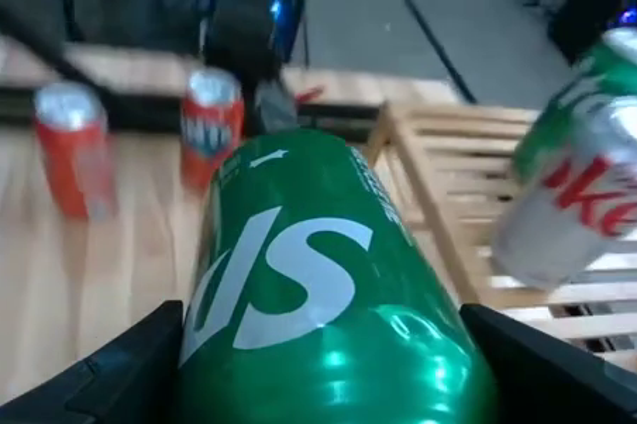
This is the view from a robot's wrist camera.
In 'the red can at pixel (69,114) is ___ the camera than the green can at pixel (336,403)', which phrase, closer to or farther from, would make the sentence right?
farther from
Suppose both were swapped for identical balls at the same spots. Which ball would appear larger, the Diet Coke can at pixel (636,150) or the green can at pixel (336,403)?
the green can
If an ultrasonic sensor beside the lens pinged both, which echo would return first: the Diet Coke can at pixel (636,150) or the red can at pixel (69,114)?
the Diet Coke can
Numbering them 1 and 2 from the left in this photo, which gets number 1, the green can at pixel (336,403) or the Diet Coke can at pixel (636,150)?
the green can
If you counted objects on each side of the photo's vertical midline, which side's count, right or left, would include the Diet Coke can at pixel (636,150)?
right
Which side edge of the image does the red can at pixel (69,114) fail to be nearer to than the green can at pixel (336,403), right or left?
right
